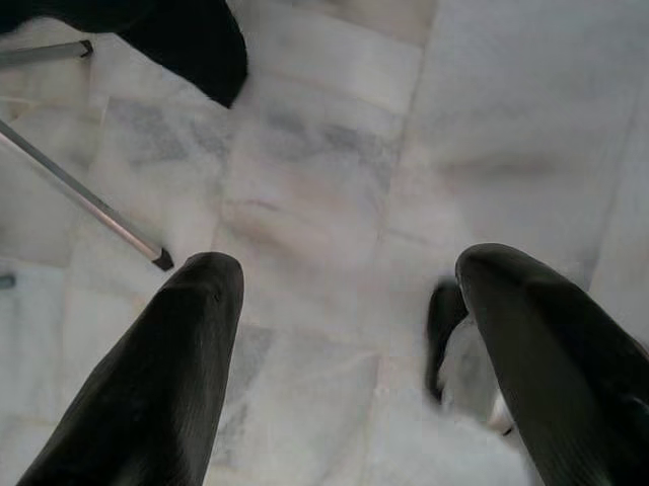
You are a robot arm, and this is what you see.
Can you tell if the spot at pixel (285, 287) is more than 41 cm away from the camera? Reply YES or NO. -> YES.
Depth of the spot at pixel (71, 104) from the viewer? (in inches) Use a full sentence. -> Measured from the camera, the spot at pixel (71, 104) is 30.5 in away.
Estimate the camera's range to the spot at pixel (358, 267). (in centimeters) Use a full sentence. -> The spot at pixel (358, 267) sits 66.1 cm from the camera.
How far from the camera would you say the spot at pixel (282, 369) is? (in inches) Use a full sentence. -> The camera is separated from the spot at pixel (282, 369) by 26.6 in.
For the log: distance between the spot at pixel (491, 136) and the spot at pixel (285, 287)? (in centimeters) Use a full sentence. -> The straight-line distance between the spot at pixel (491, 136) and the spot at pixel (285, 287) is 40.6 cm.
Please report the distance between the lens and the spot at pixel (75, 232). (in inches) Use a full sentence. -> The z-distance from the camera to the spot at pixel (75, 232) is 29.6 in.
